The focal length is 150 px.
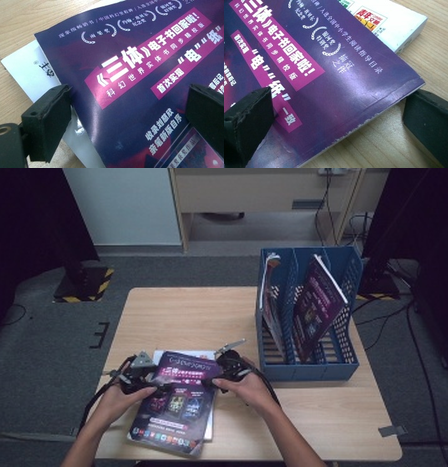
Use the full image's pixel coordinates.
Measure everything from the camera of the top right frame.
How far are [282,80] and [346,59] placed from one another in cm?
4.8

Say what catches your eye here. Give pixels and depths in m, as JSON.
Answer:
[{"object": "magazine", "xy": [317, 70], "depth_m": 0.105}]

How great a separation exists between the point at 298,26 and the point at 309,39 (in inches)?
0.71

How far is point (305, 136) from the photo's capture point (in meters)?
0.090

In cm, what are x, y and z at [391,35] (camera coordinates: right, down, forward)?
(3.9, -3.4, 11.1)

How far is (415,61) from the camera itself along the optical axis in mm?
118

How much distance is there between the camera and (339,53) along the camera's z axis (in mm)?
105

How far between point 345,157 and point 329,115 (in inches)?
1.38

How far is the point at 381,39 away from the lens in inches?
4.39

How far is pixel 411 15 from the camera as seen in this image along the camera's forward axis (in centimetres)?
11.3

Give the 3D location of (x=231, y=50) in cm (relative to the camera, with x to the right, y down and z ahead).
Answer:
(-9.5, -3.0, 13.1)

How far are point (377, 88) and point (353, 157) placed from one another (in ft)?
0.165

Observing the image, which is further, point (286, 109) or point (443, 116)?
point (286, 109)

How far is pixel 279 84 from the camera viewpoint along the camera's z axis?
0.107 m

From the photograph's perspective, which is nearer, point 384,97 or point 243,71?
point 384,97

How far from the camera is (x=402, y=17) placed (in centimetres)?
11.4

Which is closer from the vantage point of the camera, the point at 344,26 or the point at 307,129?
the point at 307,129

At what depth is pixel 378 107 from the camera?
0.286 ft
